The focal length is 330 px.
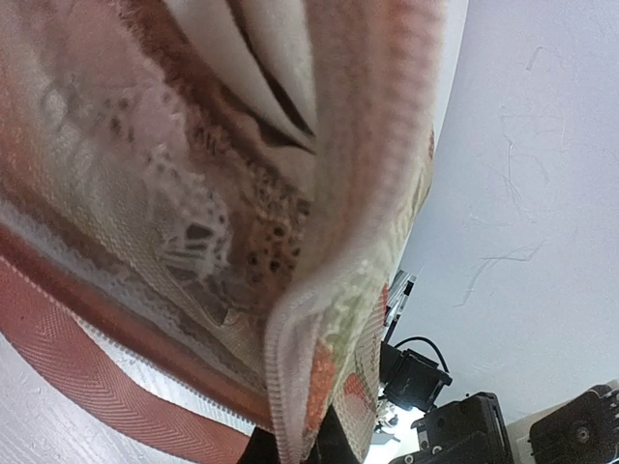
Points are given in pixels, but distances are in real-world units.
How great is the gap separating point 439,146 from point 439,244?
0.581 ft

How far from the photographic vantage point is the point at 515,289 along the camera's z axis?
504 millimetres

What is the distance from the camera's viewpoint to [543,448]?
0.323ft

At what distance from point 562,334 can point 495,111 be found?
0.43m

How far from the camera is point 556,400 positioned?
50.1cm

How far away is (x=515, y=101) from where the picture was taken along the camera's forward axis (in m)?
0.40

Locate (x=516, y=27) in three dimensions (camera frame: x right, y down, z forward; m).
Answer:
(0.321, -0.297, 0.357)

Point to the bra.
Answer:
[193,227]

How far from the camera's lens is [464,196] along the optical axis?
0.51 m

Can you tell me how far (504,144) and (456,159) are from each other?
8.4 cm

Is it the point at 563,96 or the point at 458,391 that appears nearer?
the point at 563,96

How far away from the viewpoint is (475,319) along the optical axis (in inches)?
22.43

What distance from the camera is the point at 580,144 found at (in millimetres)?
363

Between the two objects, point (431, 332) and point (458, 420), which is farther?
point (431, 332)

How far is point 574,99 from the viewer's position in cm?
34.6

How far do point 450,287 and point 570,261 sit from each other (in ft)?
0.77

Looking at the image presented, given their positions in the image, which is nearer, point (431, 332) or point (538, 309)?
point (538, 309)

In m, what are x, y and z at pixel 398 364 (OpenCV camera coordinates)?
(0.147, 0.208, 0.455)
